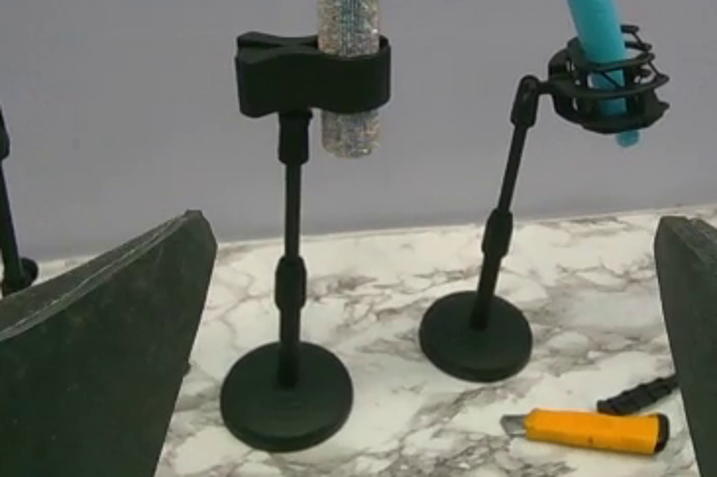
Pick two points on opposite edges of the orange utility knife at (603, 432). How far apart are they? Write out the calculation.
Physical span: about 14.0 cm
Endpoints: (503, 429), (668, 435)
Span in the image = sqrt((668 - 503)^2 + (435 - 429)^2) = 165 px
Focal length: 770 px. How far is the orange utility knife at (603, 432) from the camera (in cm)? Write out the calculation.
Depth = focal length * physical span / span in the image = 770 * 14.0 / 165 = 65.3 cm
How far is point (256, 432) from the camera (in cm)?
60.5
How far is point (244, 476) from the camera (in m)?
0.586
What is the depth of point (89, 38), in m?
0.670
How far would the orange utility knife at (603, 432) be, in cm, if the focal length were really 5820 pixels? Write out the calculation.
Depth = focal length * physical span / span in the image = 5820 * 14.0 / 165 = 493.8 cm
